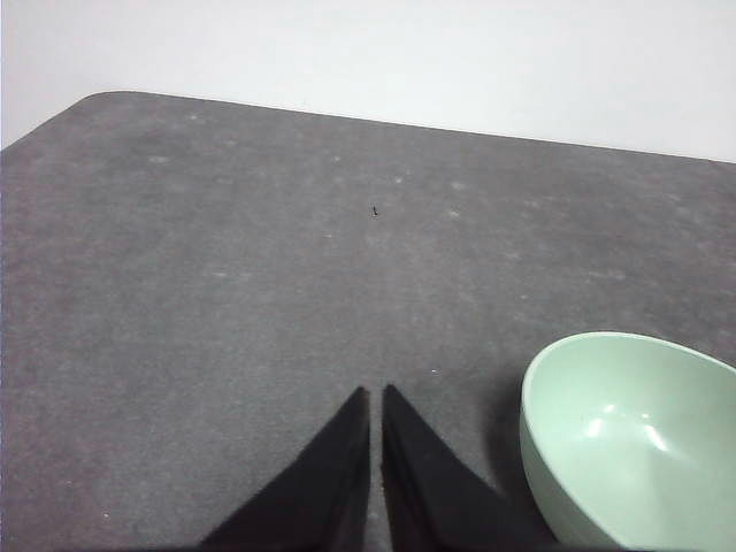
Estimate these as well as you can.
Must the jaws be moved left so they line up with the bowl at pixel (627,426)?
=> no
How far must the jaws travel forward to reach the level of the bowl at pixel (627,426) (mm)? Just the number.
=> 141
